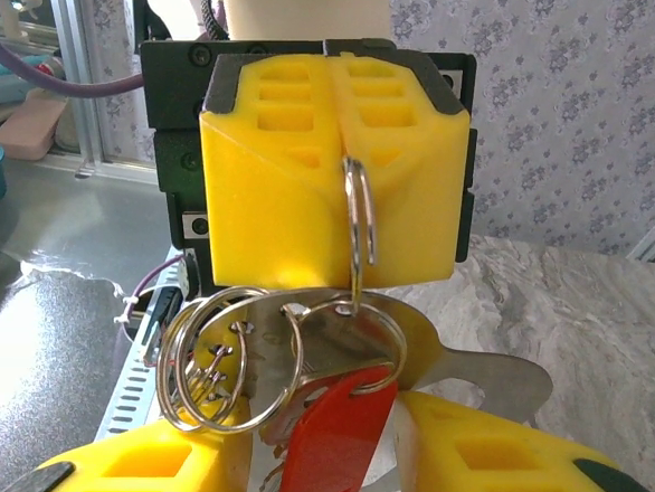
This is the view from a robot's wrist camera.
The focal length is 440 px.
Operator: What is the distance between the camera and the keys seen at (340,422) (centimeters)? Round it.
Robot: about 9 cm
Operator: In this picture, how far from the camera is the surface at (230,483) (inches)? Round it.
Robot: about 3 in
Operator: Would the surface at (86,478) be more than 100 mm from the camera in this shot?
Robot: no
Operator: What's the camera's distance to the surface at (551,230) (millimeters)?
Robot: about 829 mm
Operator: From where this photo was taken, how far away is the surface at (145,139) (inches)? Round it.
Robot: about 27 in
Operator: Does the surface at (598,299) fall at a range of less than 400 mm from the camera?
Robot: no
